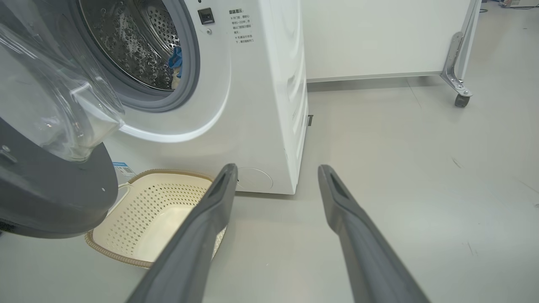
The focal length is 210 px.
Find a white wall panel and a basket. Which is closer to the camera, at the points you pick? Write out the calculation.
White wall panel: at (379, 38), depth ≈ 82.3 cm
Basket: at (159, 206), depth ≈ 63.5 cm
Comparison: 63.5 < 82.3
Closer: basket
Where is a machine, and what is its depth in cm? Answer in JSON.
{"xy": [260, 105], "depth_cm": 40.0}
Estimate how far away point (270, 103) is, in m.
0.392
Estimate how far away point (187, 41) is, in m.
0.358
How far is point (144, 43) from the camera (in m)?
0.671
